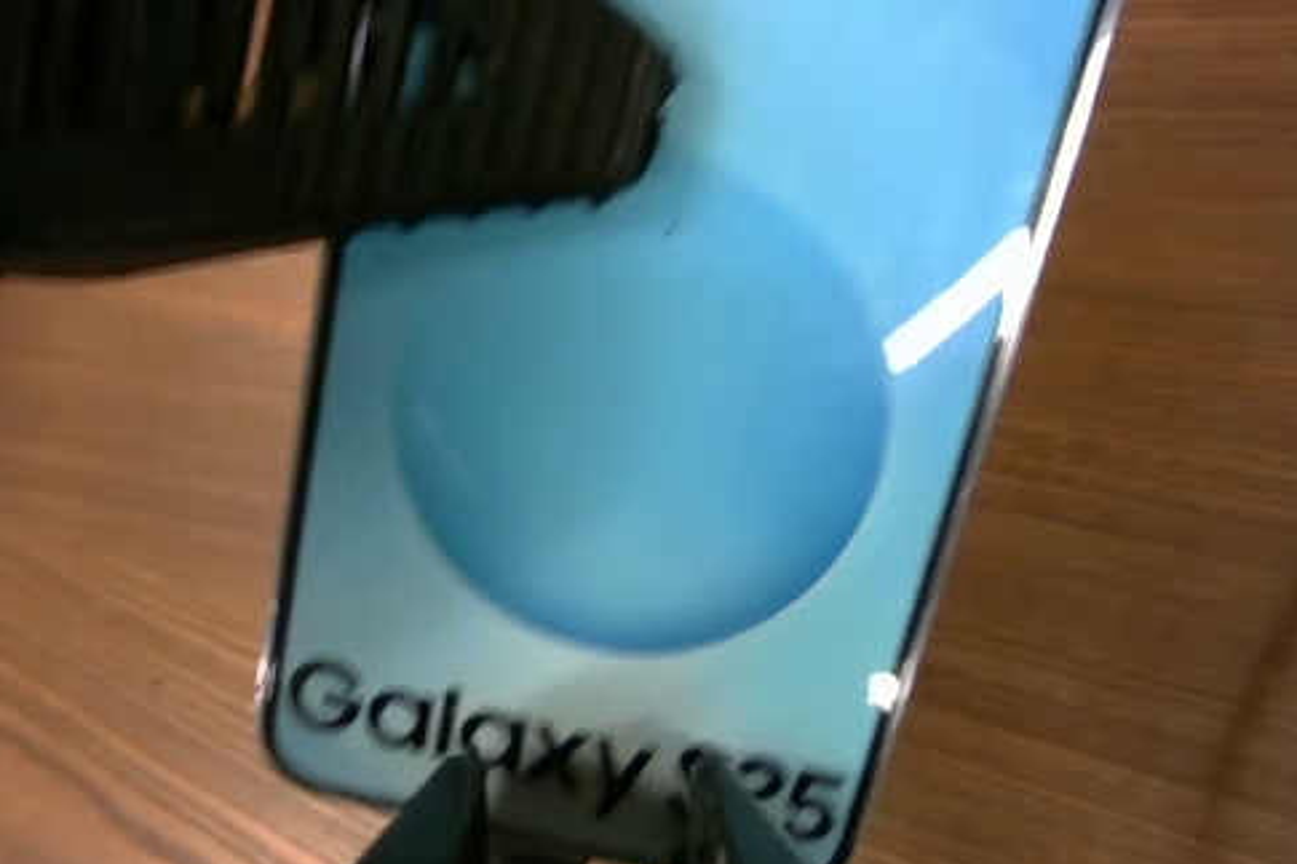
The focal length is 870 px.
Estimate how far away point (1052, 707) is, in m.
0.254
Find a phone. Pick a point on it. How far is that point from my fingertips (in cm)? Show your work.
Where the fingertips would meet: pixel (585, 797), depth: about 9.5 cm
Phone: pixel (653, 397), depth: about 8.9 cm
Ahead = object depth - fingertip depth = 8.9 - 9.5 = -0.6 cm
Right of the fingertips: about 0.7 cm
Down from the fingertips: about -4.3 cm
Distance = sqrt(ahead^2 + right^2 + down^2) = sqrt((-0.6)^2 + 0.7^2 + (-4.3)^2) = 4.4 cm
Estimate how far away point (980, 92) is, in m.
0.084
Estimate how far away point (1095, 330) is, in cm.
25.9
